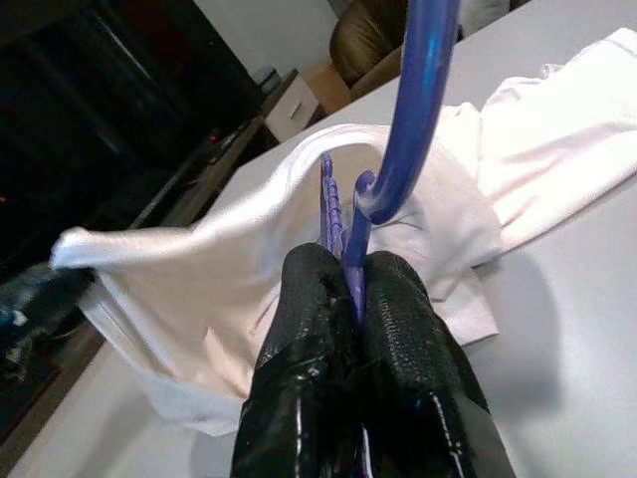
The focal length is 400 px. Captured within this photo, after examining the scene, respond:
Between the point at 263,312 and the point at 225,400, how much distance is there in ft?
0.210

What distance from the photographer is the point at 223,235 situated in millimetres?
222

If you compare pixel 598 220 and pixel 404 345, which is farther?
pixel 598 220

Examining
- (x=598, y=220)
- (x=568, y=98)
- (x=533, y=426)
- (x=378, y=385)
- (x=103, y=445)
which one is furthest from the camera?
(x=103, y=445)

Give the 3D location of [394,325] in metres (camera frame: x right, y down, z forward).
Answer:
(0.013, 0.015, 0.065)

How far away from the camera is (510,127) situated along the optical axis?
13.44 inches

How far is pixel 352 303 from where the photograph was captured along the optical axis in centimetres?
7.5

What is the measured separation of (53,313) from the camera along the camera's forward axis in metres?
0.234

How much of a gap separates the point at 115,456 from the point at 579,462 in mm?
438

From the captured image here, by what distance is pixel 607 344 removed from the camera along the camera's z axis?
8.03 inches

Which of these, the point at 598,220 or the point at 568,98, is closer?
the point at 598,220

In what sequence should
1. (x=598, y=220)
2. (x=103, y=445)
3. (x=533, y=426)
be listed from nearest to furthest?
(x=533, y=426) → (x=598, y=220) → (x=103, y=445)

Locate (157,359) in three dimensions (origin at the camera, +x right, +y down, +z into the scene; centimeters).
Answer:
(-10.1, 8.0, 24.9)

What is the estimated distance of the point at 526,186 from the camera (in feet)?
0.990

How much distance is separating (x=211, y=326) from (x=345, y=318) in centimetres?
22.1

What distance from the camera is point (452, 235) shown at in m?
0.249

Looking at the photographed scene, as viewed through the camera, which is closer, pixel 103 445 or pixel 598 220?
pixel 598 220

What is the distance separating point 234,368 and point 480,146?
274 mm

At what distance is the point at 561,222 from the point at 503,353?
0.349 ft

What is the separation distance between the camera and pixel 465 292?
27.3 cm

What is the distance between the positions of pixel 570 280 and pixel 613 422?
8.6cm

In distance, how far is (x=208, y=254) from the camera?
23.4 centimetres

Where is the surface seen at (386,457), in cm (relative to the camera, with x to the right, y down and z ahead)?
(1.1, 3.5, 6.2)
